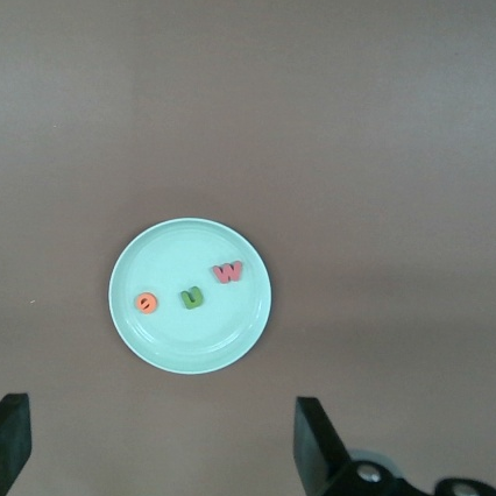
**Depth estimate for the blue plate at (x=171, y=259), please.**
0.559 m

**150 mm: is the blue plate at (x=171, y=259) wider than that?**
yep

